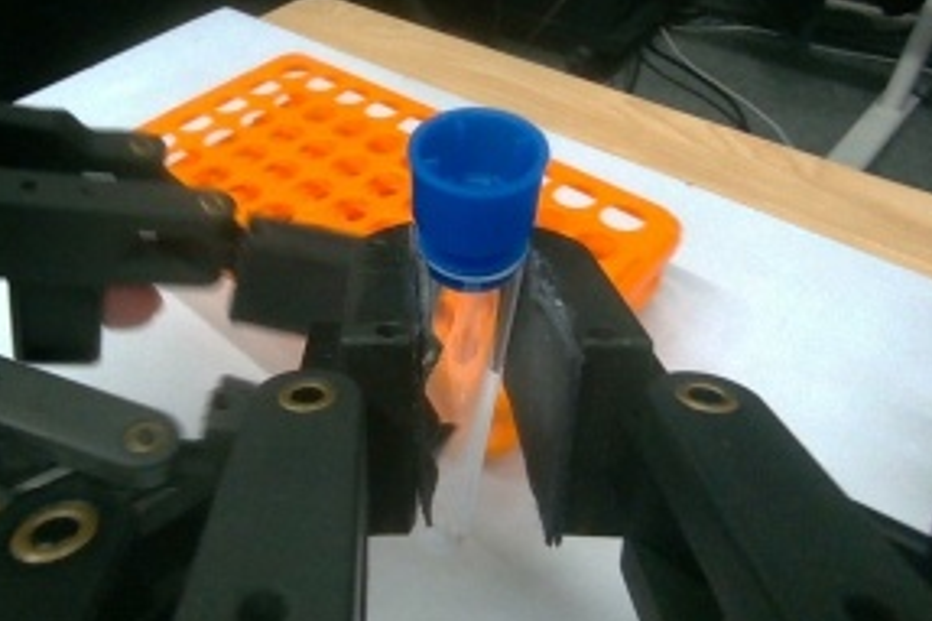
| object length the blue cap | 0.02 meters |
